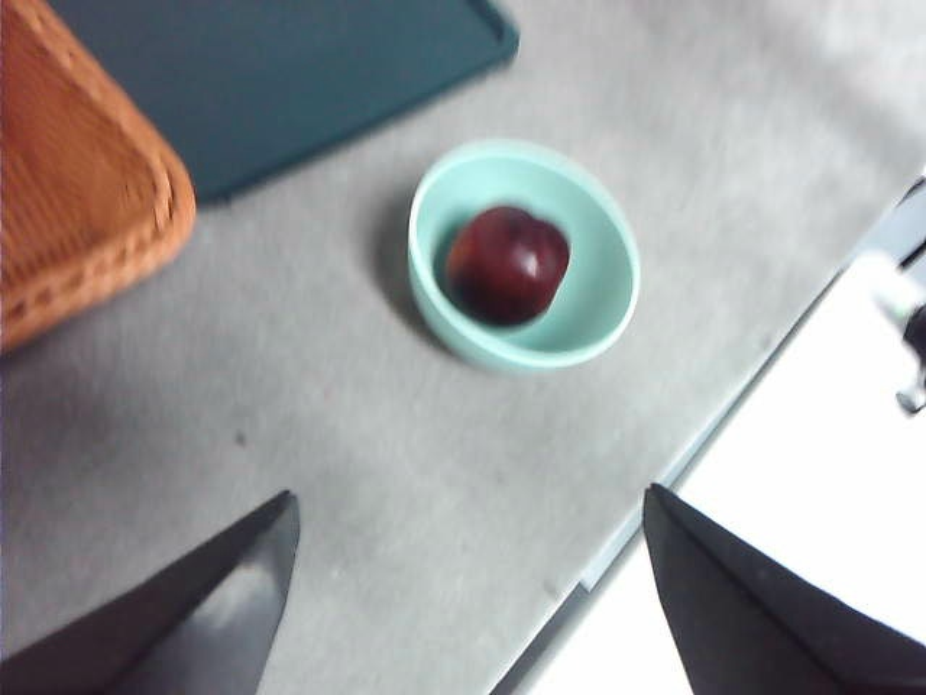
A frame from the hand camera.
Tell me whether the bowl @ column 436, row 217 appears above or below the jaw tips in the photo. Above
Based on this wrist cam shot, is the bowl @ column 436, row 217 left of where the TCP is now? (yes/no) Yes
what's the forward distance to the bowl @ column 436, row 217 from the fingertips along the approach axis Approximately 24.8 cm
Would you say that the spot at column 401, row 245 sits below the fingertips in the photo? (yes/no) No
